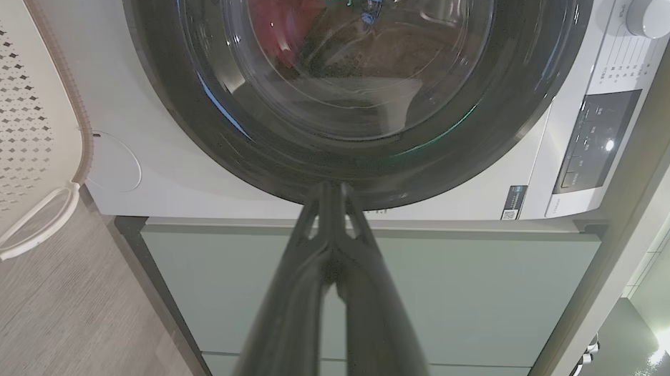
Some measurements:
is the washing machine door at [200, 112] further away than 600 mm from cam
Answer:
no
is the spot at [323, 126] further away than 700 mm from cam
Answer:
no
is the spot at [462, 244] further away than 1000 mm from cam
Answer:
no
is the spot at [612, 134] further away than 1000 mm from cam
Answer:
no
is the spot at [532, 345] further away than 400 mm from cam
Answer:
yes
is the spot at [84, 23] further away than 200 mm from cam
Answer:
yes
